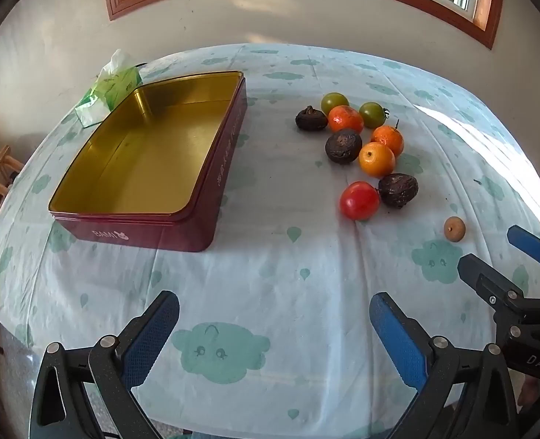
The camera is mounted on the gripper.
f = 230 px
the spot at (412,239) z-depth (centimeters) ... 18
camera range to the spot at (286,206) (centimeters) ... 20
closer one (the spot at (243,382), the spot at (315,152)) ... spot at (243,382)
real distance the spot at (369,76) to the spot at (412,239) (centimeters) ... 38
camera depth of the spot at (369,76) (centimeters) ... 37
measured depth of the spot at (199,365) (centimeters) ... 13
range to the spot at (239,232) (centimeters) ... 18
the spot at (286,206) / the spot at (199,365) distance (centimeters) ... 14
